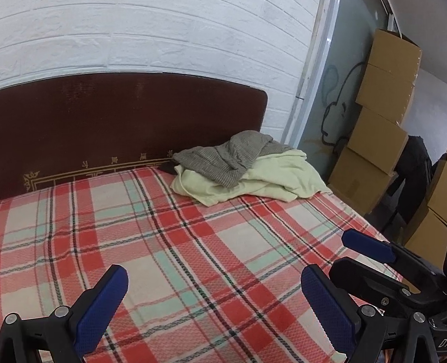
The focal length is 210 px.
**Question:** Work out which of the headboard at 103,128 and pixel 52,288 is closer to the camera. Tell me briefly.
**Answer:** Closer: pixel 52,288

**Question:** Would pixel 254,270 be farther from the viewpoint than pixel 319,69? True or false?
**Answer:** False

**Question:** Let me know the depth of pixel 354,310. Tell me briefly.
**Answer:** Close to 58 mm.

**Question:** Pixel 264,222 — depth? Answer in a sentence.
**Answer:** The camera is 428 mm from pixel 264,222.

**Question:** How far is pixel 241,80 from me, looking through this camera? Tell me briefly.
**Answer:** Approximately 564 mm.

